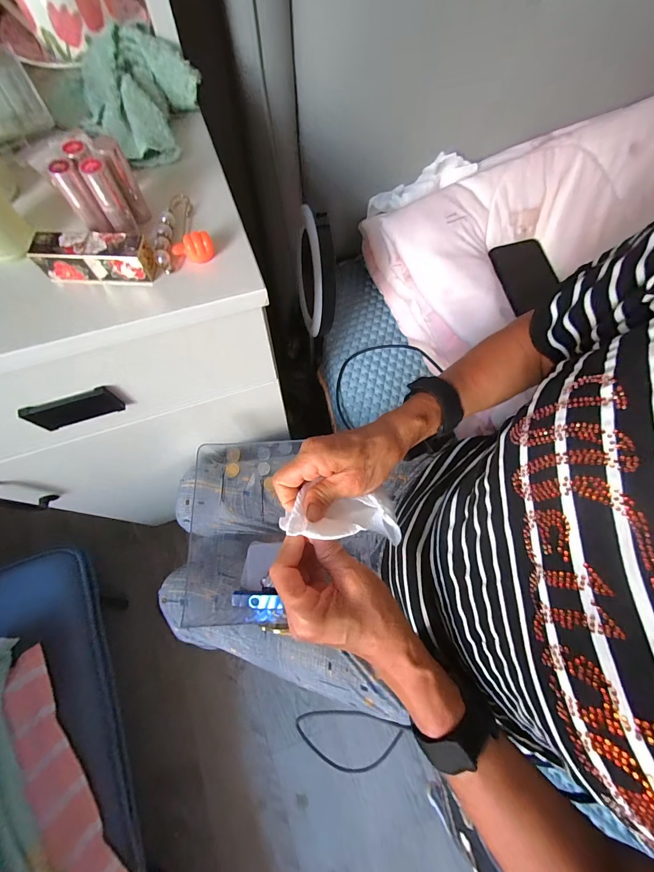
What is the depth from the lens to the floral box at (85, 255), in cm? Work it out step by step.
Edge pixels: (27, 256), (156, 258)
True size parallel to the image plane ≈ 9.3 cm
Size in the image = sqrt((156 - 27)^2 + (258 - 256)^2) = 129 px
Focal length ≈ 340 px
Depth = focal length * true size / size in the image = 340 * 9.3 / 129 = 24.5 cm
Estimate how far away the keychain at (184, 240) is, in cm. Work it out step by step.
Edge pixels: (180, 194), (201, 264)
True size parallel to the image plane ≈ 5.6 cm
Size in the image = sqrt((201 - 180)^2 + (264 - 194)^2) = 73 px
Depth = focal length * true size / size in the image = 340 * 5.6 / 73 = 26.1 cm
